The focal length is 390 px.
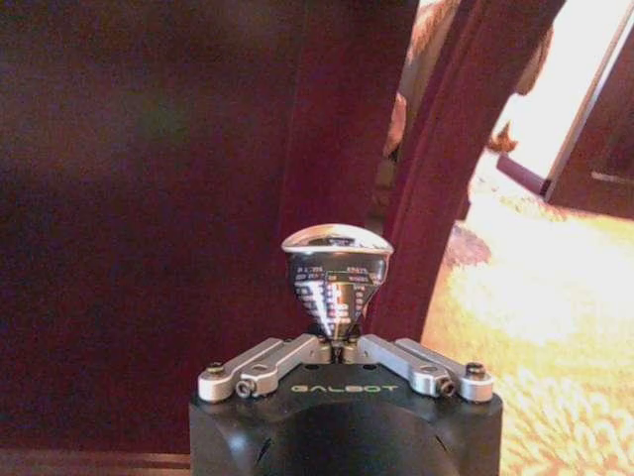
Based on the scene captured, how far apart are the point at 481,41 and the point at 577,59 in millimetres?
1852

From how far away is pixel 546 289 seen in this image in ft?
3.727

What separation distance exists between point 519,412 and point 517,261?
635 millimetres

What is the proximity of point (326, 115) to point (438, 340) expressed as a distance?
546mm

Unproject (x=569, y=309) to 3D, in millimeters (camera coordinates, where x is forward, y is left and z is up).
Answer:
(1062, -704, -195)

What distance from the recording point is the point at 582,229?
1.599m

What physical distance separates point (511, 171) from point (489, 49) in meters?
1.987

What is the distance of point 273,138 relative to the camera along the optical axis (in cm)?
70.0

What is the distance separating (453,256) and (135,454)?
3.306 feet

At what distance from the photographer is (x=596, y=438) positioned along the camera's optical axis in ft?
2.364

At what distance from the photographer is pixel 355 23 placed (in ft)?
2.108

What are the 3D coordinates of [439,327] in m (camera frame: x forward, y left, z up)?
(0.908, -0.295, -0.207)

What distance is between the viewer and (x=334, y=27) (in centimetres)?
64.3

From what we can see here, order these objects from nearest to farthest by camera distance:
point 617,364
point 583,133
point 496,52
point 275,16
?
point 496,52 → point 275,16 → point 617,364 → point 583,133

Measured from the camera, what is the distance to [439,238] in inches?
17.32

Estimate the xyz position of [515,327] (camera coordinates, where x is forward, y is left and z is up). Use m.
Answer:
(0.958, -0.502, -0.220)

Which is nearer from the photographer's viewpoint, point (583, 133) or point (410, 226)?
point (410, 226)

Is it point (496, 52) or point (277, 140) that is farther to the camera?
point (277, 140)

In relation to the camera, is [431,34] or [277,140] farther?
[431,34]

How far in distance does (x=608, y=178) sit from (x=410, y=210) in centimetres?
178.2

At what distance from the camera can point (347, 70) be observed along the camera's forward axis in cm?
67.4

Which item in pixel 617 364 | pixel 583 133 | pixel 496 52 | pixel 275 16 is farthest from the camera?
pixel 583 133

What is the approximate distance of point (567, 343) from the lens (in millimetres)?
938
